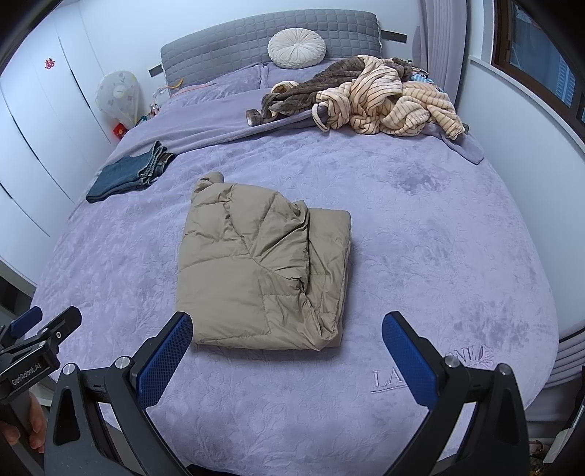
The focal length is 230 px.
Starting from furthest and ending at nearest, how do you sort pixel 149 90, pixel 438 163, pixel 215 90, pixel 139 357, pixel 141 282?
1. pixel 149 90
2. pixel 215 90
3. pixel 438 163
4. pixel 141 282
5. pixel 139 357

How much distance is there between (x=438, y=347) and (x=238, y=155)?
0.739 m

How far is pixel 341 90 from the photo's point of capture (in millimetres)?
564

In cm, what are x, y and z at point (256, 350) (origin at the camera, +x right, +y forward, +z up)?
(-5.1, 34.9, -17.0)

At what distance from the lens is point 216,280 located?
0.337 metres

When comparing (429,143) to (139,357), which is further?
(429,143)

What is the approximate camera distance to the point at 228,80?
117.3cm

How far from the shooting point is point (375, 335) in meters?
0.331

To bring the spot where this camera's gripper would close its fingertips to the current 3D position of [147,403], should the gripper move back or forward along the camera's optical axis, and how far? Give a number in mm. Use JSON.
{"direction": "back", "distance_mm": 72}

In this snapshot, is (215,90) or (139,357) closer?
(139,357)

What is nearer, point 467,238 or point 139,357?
point 139,357

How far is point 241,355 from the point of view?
347 mm

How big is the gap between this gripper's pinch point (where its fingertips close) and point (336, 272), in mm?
213

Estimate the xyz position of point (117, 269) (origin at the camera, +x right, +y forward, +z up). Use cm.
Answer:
(-46.4, 49.0, -5.6)

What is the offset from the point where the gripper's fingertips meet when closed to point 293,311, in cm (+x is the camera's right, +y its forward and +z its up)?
(1.0, 18.1, -5.2)

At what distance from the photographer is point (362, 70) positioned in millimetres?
575

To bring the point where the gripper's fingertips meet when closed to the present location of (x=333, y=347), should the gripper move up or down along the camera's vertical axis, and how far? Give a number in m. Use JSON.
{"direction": "down", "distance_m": 0.122}

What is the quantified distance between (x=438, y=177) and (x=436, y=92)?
392 millimetres

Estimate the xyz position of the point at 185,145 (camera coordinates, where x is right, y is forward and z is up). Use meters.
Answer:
(-0.406, 0.767, 0.417)

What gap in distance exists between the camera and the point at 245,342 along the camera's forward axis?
294mm

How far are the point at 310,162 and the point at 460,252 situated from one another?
1.492ft

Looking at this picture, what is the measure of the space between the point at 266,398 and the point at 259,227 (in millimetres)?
280

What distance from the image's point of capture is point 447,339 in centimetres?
29.5

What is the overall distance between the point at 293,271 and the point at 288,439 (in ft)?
0.872

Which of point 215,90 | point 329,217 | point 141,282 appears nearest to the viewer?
point 329,217

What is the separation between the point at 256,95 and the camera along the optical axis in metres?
0.896

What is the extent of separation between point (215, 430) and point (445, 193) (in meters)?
0.730
